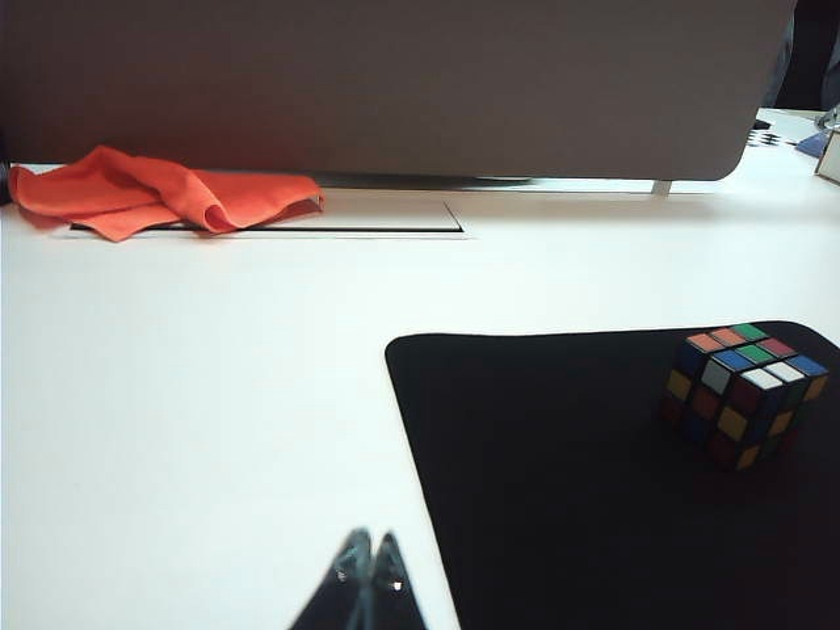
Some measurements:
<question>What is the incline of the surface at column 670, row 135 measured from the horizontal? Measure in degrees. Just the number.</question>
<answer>89</answer>
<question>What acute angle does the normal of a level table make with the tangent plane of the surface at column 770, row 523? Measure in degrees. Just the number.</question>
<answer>89</answer>
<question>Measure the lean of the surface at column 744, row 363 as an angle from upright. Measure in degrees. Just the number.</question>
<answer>89</answer>
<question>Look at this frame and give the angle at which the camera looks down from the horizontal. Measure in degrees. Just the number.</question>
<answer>30</answer>
